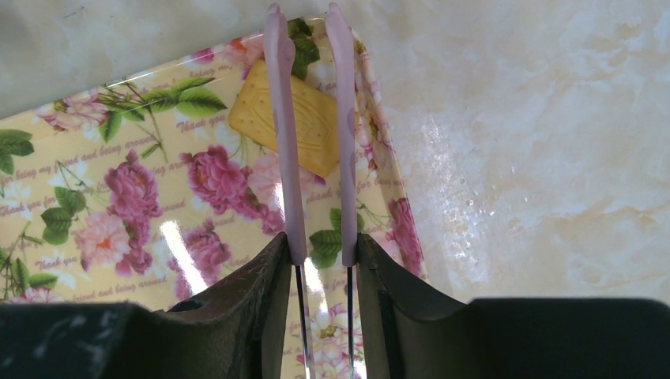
distance from camera to the point at [510, 247]: 18cm
camera depth of the point at [440, 127]: 17cm
the point at [113, 243] depth value: 19cm
the point at [632, 232] distance from lens: 17cm
